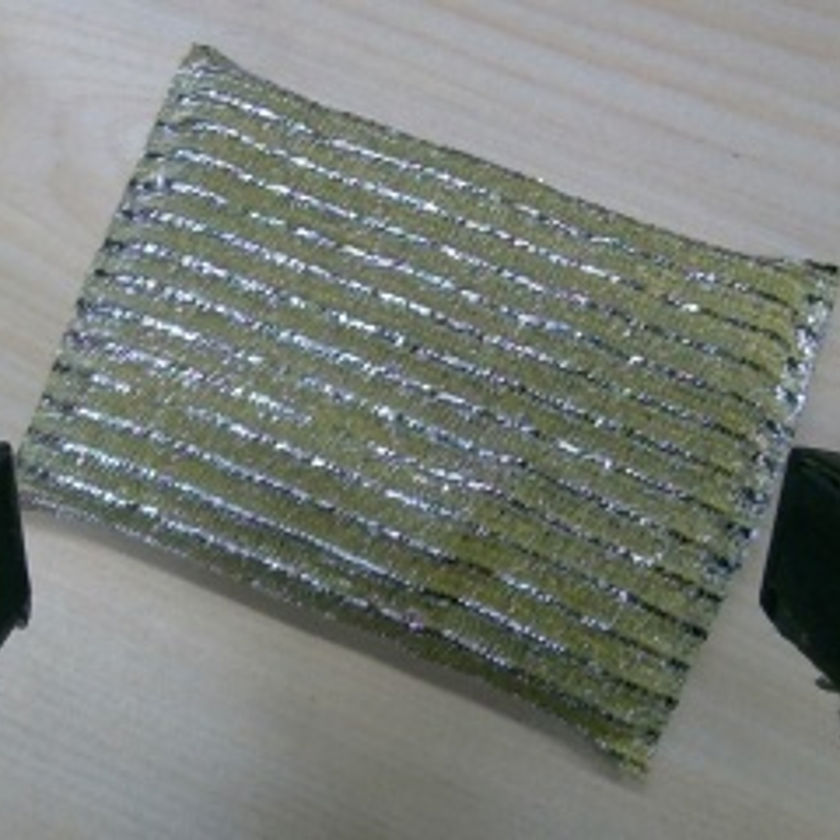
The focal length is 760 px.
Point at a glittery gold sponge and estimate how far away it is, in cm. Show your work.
Location: (425, 390)
Endpoints: (106, 244), (750, 527)
Apparent size = √((750 - 106)² + (527 - 244)²) = 703 px
Real size ≈ 12.2 cm
Depth = focal length · real size / apparent size = 760 · 12.2 / 703 = 13.2 cm
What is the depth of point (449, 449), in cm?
12.6
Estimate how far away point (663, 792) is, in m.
0.134
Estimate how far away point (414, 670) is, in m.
0.139
